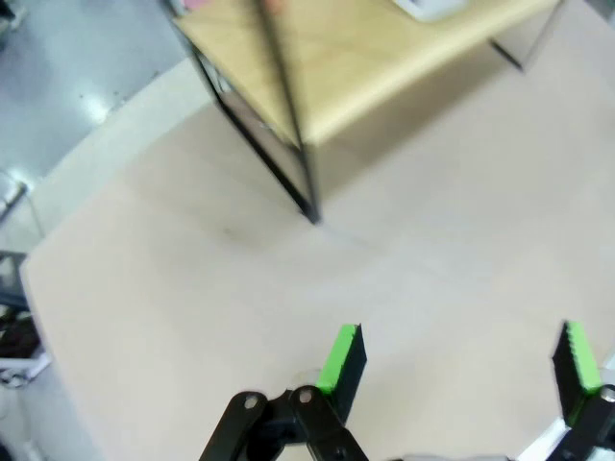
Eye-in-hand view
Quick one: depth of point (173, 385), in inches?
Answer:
12.0 in or so.
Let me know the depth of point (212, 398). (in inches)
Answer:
Approximately 12.1 in.
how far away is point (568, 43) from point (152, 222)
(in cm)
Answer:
roughly 84.8 cm
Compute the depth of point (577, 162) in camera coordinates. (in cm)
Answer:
43.3 cm.
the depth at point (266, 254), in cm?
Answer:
Maybe 35.1 cm.
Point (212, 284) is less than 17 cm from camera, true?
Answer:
no
